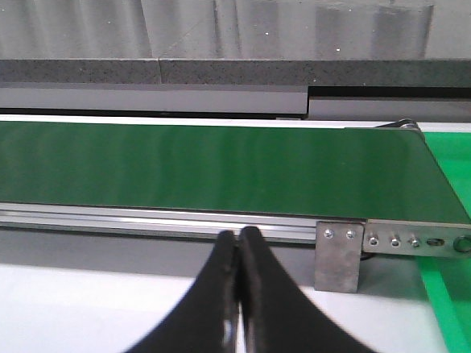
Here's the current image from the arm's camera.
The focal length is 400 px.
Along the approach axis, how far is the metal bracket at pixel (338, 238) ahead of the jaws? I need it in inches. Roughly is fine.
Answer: 6 inches or so.
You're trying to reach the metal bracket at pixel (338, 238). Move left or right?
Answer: The metal bracket at pixel (338, 238)? right.
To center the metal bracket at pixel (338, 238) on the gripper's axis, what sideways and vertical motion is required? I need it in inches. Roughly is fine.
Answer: You'd move 3 inches right and 4 inches down.
